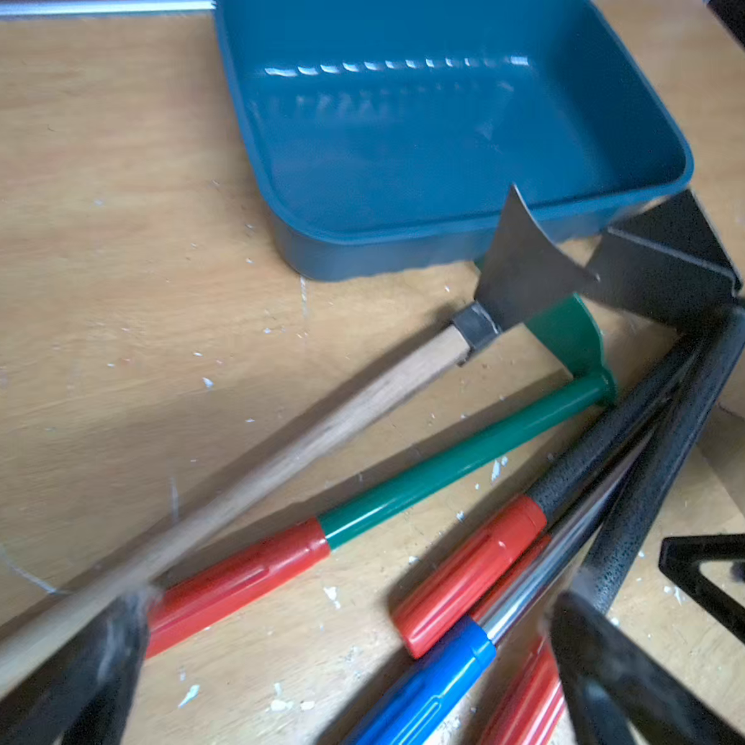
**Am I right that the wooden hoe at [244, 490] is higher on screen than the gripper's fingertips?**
Yes.

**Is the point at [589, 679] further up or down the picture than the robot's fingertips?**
Down.

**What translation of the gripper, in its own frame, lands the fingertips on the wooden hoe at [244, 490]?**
Left: 0.054 meters / down: 0.083 meters / forward: 0.133 meters.

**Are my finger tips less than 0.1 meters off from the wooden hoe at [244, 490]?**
No.

